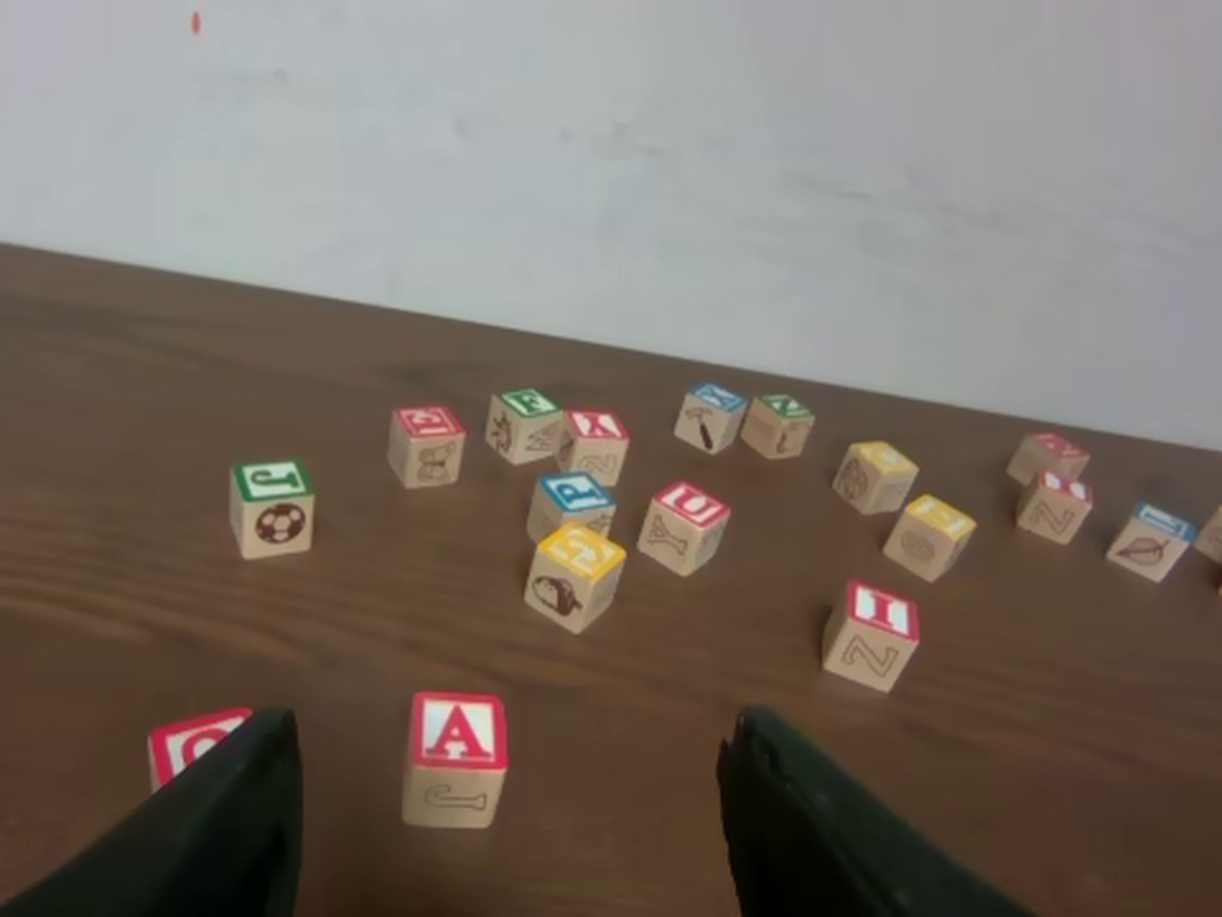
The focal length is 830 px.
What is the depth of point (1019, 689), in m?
0.375
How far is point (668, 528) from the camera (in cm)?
39.6
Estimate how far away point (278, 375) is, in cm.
49.9
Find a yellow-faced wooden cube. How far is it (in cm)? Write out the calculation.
Pixel: (877, 472)
Opposite edges: (858, 510), (890, 446)
Apparent size = sqrt((890 - 858)^2 + (510 - 446)^2) = 72 px
Actual size ≈ 4.2 cm
Depth = focal length * actual size / apparent size = 830 * 4.2 / 72 = 48.4 cm
